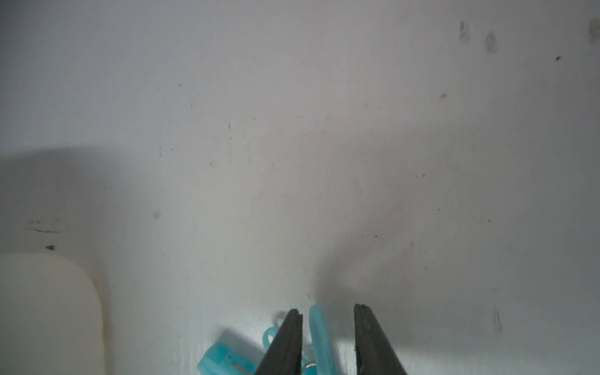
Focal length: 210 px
Range to the blue peg seen at (319, 341)? Tell me briefly.
Around 0.104 m.
depth from camera for pixel (453, 274)
Tell me briefly.
I'd estimate 0.096 m.
What depth would a depth sensor at the camera report for pixel (526, 177)? Tell me briefly.
0.094 m or so.
Estimate the camera's range to pixel (276, 325). Tell me briefly.
The camera is 0.108 m from pixel (276, 325).
How far does the blue peg seen at (319, 341) sit from pixel (99, 213)? Tell me briefly.
The distance is about 0.146 m.
Under 0.2 m from the camera, pixel (252, 95)? Yes or no?
Yes.
I'd like the distance from the camera to pixel (99, 213). Tell me briefly.
Somewhere near 0.127 m.
Could you estimate how far pixel (355, 195) is from the camera? Tell me briefly.
It's 0.106 m away.
